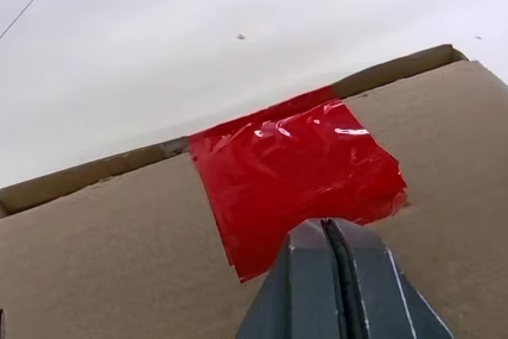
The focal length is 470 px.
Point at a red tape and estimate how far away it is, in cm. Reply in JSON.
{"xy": [298, 174], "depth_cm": 12.0}
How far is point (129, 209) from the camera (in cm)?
11.7
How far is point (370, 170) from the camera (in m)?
0.120
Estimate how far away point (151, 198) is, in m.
0.119
